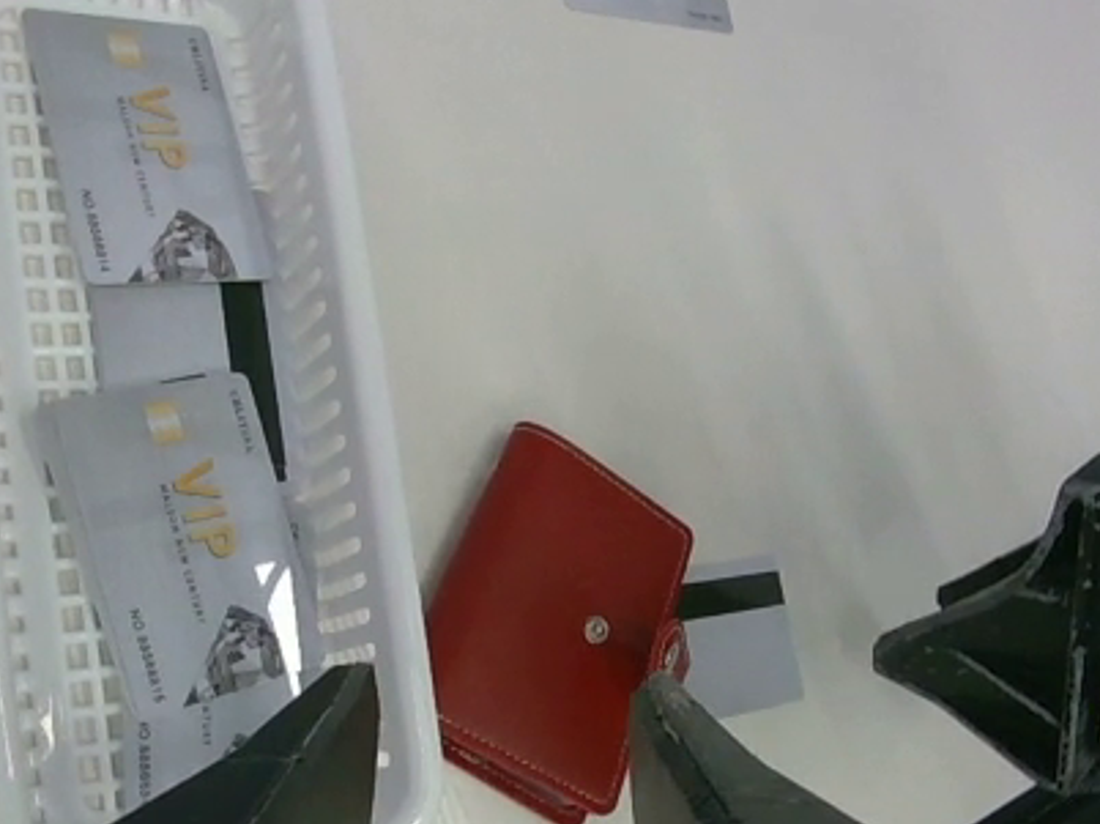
| the grey credit card at column 157, row 190 span across | 5.3 cm |
| the grey credit card at column 157, row 190 depth value | 29.9 cm |
